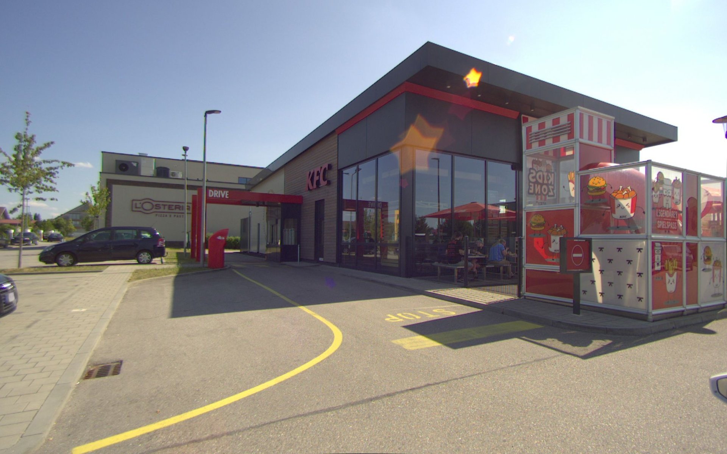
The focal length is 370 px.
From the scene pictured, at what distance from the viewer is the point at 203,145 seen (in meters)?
14.3

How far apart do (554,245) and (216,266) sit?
1131 centimetres

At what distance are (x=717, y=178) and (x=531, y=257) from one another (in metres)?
3.92

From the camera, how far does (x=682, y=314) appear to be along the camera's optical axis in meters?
6.44

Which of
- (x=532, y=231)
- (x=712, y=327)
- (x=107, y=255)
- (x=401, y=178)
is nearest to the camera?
(x=712, y=327)

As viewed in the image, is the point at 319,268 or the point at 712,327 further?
the point at 319,268

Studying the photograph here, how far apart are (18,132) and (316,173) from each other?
36.0 feet

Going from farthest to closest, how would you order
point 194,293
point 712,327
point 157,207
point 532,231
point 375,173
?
point 157,207 > point 375,173 > point 194,293 > point 532,231 > point 712,327

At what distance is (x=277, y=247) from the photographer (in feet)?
64.7

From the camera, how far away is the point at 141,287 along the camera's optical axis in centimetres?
927

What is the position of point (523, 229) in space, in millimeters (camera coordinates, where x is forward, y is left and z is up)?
(8164, -3442, 16)

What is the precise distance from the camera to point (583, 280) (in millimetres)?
7032

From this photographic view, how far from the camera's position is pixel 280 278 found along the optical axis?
36.6 feet

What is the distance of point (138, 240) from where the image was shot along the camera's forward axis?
638 inches

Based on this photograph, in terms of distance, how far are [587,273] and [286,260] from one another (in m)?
14.0

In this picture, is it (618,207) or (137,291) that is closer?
(618,207)

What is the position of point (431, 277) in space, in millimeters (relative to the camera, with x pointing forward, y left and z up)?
(11030, -1941, -1370)

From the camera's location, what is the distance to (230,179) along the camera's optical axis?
41440 millimetres

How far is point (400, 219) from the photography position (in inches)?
473

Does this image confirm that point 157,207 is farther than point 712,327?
Yes

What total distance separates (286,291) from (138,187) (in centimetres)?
3555

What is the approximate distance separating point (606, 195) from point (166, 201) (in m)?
40.4

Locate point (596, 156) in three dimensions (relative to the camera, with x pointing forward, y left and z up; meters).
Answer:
(7.56, -4.66, 1.43)
